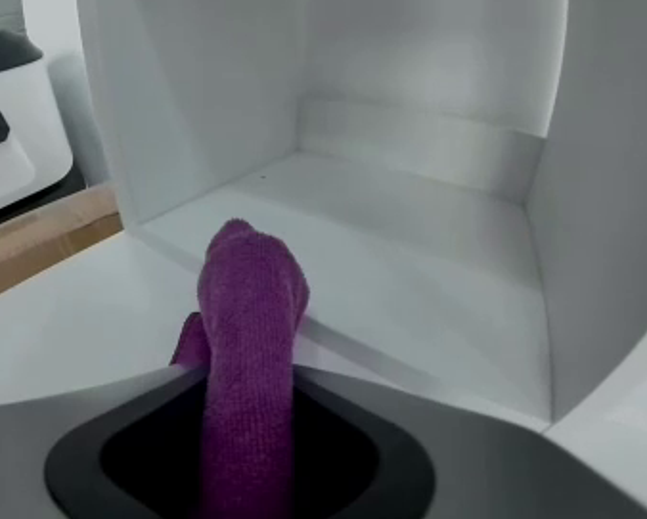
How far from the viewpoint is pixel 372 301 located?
15.4 cm

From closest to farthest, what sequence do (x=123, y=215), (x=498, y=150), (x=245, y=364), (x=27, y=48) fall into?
(x=245, y=364)
(x=123, y=215)
(x=498, y=150)
(x=27, y=48)

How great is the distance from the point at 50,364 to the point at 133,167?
0.130 m

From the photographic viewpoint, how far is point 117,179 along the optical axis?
0.159 metres

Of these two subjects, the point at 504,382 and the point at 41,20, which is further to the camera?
the point at 41,20

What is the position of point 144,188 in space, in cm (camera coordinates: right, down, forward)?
(-12.3, -4.8, 17.2)

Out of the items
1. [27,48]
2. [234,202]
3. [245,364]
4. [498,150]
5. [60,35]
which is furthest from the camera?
[60,35]

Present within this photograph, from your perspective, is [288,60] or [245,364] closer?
[245,364]

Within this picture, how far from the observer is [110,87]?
12.1 cm

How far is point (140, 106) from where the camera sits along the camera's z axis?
144 millimetres

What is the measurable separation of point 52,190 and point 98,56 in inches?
25.17

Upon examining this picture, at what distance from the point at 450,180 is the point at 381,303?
19.2cm

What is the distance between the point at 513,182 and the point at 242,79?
26.7cm

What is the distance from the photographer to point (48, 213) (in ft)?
1.156

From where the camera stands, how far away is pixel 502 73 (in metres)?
0.222

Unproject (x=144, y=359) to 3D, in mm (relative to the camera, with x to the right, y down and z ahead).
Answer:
(-82, 50, 118)

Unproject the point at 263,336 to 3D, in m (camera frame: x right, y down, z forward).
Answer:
(-0.017, 0.023, 0.083)

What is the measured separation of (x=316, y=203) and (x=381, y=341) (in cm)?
12.8

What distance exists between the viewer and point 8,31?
0.271 m

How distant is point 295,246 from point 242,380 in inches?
4.59

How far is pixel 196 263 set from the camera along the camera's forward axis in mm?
165

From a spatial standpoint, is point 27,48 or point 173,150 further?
point 27,48

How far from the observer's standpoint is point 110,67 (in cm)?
11.5
